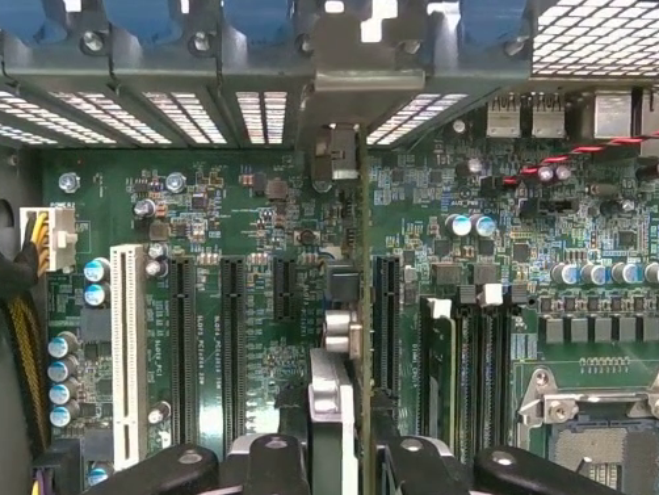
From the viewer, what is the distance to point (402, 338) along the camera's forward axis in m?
0.22

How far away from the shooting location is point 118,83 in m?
0.10

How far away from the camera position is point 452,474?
9.8cm

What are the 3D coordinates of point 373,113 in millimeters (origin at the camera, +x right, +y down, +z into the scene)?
(11, -33, 127)

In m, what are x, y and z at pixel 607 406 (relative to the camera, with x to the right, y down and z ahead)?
(0.120, 0.068, 0.229)

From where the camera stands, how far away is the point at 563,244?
0.22 metres

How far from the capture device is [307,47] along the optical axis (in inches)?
3.98

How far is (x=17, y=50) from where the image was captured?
9.4cm

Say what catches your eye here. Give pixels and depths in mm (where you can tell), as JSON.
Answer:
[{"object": "processor socket", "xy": [600, 426], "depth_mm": 227}, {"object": "vented back wall", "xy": [150, 110], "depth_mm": 133}, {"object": "graphics card", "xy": [332, 418]}, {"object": "motherboard", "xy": [239, 209], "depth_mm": 209}]

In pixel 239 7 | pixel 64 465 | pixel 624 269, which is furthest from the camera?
pixel 624 269

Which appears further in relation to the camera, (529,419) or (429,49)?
(529,419)

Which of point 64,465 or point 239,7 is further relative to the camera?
point 64,465

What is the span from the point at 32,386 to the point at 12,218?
0.07 metres

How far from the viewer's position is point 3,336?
184 millimetres

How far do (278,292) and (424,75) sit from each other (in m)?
0.12

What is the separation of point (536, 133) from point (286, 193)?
0.10m

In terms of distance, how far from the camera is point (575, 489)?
0.09 metres

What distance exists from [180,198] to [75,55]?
112 mm
